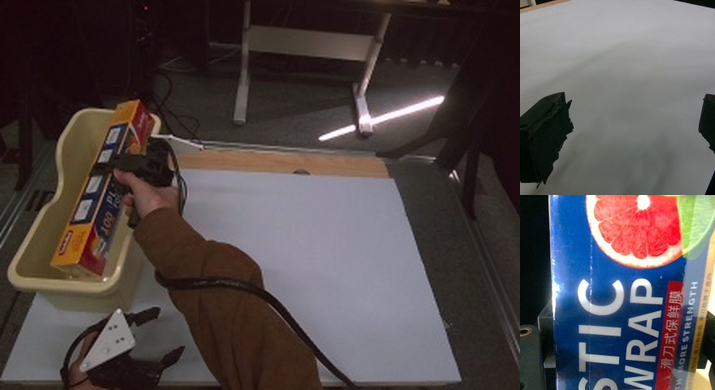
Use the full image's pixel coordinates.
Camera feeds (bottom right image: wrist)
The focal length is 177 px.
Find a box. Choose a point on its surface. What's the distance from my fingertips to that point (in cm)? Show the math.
Where the fingertips would meet: at (615, 302), depth ≈ 11.2 cm
Box: at (632, 296), depth ≈ 6.7 cm
Forward = object depth - fingertip depth = 6.7 - 11.2 = -4.5 cm
Right of the fingertips ≈ 0.3 cm
Down from the fingertips ≈ -0.5 cm
Straight-line distance = √(forward² + right² + down²) = √((-4.5)² + 0.3² + (-0.5)²) = 4.5 cm
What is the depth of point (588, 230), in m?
0.06
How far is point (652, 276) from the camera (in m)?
0.07
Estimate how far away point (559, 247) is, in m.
0.07
